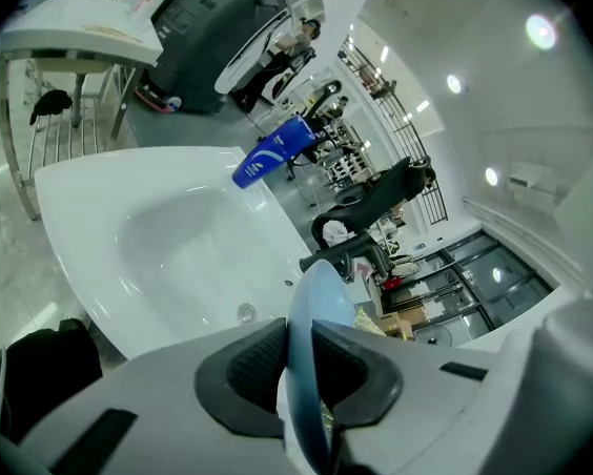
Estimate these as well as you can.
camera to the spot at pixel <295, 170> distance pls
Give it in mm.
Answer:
2249 millimetres.
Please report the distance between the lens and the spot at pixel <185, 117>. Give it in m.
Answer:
0.892 metres.
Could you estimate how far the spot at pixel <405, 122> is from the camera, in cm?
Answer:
374.0 centimetres.
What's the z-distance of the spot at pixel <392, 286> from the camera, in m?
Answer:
4.047 metres.
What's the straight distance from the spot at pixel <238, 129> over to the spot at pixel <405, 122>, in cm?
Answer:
516.7 centimetres.
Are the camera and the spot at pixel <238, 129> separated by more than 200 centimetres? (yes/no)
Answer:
No.
